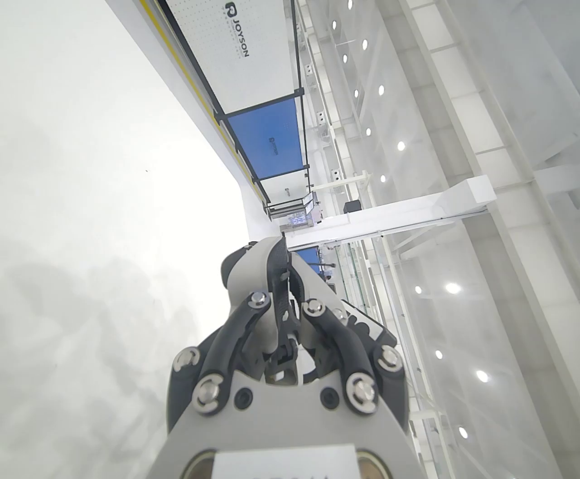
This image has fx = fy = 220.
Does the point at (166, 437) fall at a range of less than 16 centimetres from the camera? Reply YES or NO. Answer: NO.
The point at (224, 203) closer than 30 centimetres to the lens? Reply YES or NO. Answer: NO.
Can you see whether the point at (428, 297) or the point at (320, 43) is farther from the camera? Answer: The point at (320, 43).
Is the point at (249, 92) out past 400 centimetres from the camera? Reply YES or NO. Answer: NO.
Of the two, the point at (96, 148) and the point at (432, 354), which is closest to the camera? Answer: The point at (96, 148).
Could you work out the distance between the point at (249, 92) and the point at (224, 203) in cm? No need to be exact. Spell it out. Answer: Two hundred fifteen centimetres.
